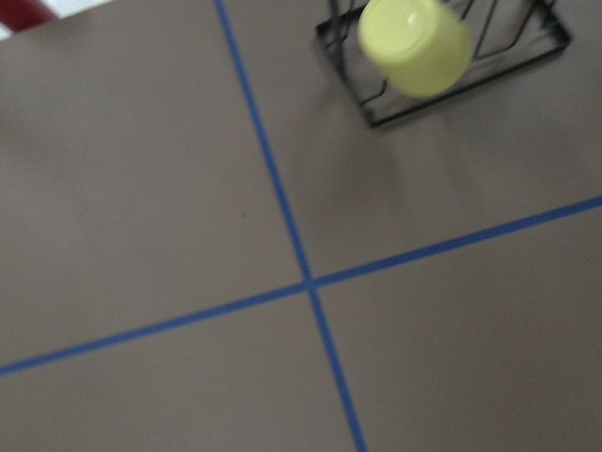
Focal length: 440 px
distance from camera to pixel (101, 33) = 503 mm
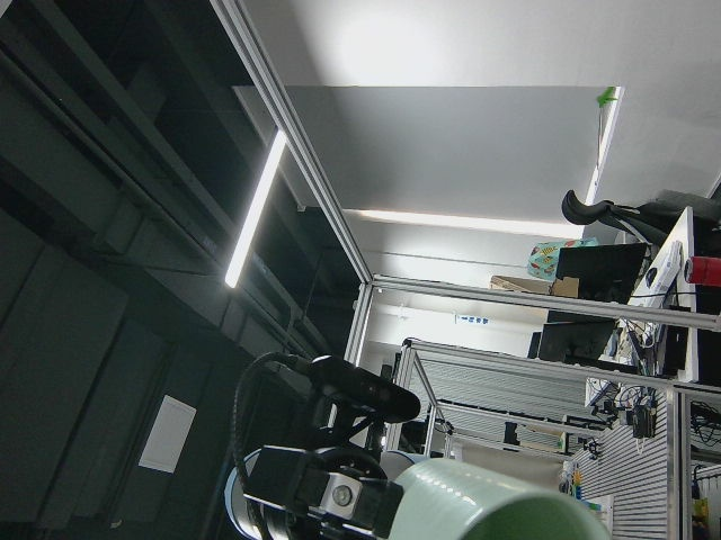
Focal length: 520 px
distance from camera to pixel (353, 245) = 1329 mm
